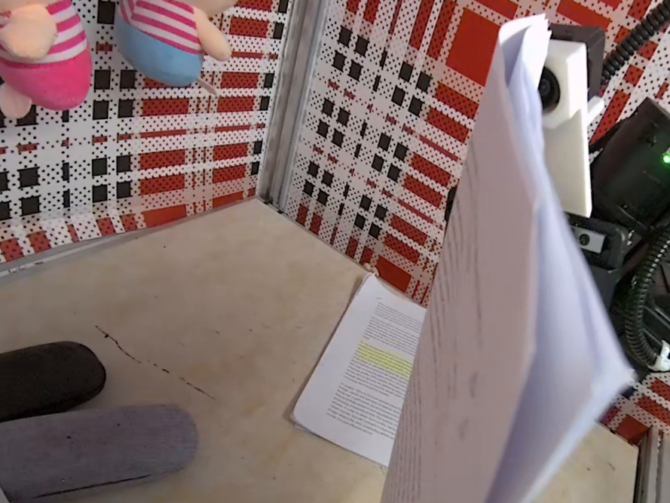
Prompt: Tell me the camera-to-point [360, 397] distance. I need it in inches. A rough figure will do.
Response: 23 inches

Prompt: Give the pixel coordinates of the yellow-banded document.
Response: [366, 378]

